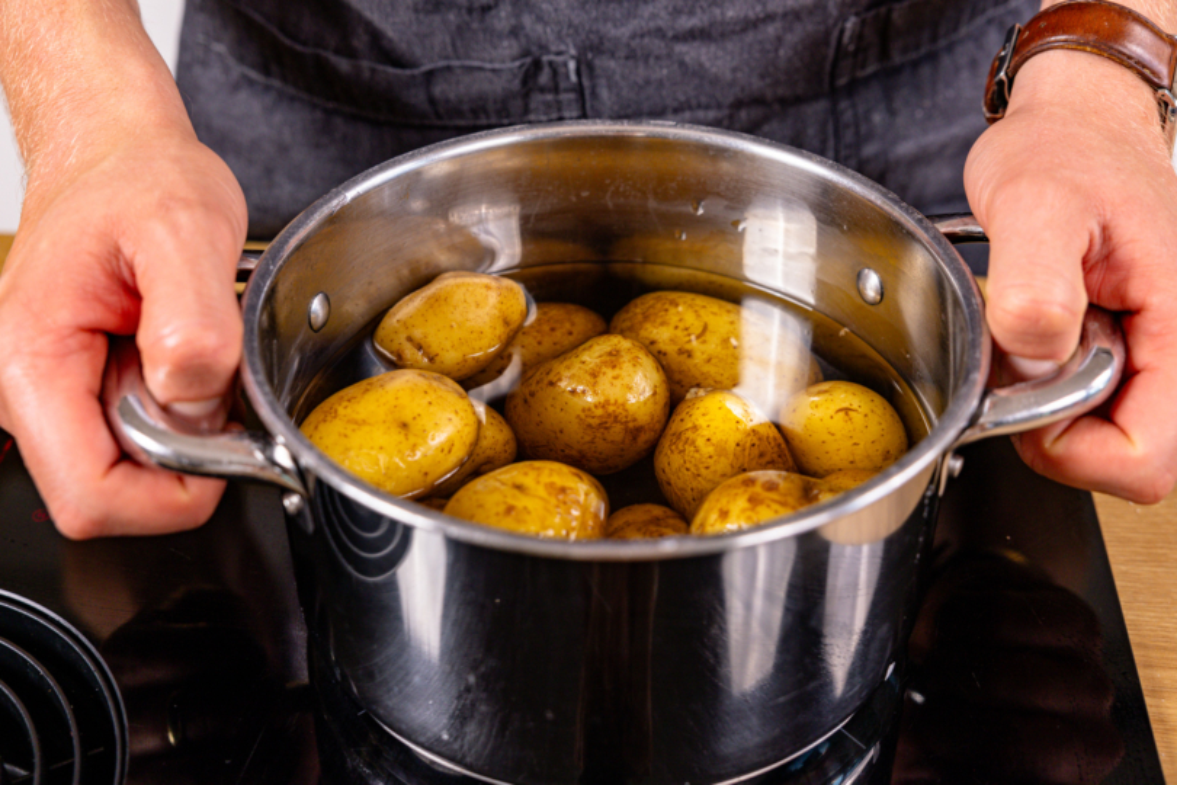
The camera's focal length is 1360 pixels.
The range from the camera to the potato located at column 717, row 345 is 52.3 cm.
